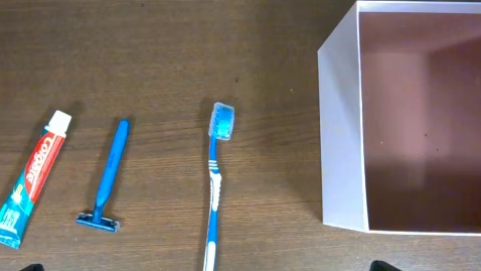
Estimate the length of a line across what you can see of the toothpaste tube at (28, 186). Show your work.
Actual size ≈ 14.2 cm
Endpoints: (0, 242), (65, 113)
Size in pixels = √((65 - 0)² + (242 - 113)²) = 144 px
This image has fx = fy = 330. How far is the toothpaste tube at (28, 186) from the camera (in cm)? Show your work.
Distance from the camera = focal length × actual size / size in pixels = 330 × 14.2 / 144 = 32.5 cm
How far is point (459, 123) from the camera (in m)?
0.353
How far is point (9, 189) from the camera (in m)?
0.337
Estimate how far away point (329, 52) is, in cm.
32.3
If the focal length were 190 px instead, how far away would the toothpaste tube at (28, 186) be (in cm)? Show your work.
Distance from the camera = focal length × actual size / size in pixels = 190 × 14.2 / 144 = 18.7 cm
